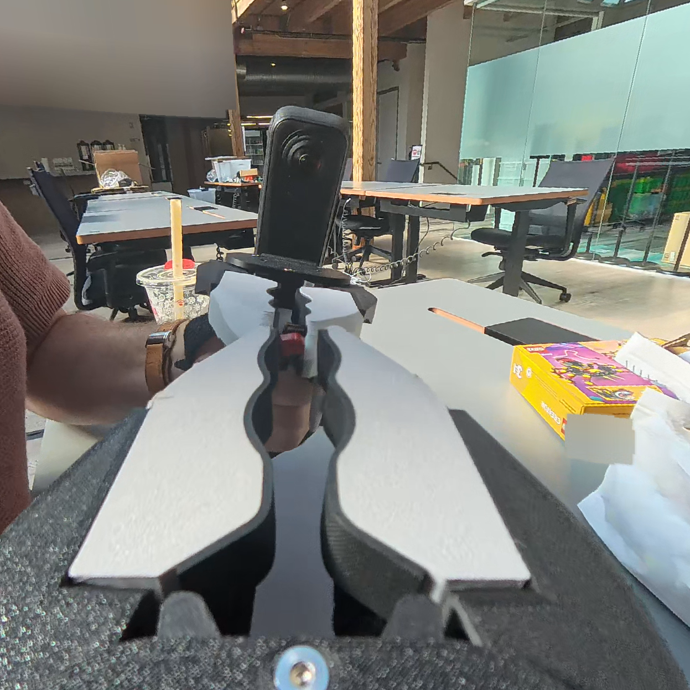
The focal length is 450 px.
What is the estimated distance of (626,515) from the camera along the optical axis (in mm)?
295

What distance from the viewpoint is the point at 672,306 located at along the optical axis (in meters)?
3.139

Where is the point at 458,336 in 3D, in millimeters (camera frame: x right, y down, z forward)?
(158, -7, 674)

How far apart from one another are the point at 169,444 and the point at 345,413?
3.7cm

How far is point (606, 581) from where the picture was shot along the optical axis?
0.066m

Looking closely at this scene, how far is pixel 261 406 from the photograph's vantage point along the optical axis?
0.097 metres

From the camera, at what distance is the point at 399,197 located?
2.942 meters

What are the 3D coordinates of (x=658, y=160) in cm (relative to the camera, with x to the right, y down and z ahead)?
(239.5, -140.1, 384.9)

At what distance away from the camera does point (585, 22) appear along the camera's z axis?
4.113 meters

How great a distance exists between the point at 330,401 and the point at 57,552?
59 mm

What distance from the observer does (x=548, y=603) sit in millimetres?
62

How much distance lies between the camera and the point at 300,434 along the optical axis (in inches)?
9.79

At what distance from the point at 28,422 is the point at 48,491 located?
79.0cm

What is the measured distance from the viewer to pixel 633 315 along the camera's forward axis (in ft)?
9.724

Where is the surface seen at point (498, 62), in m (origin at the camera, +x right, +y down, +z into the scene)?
(1.504, -2.847, 4.922)
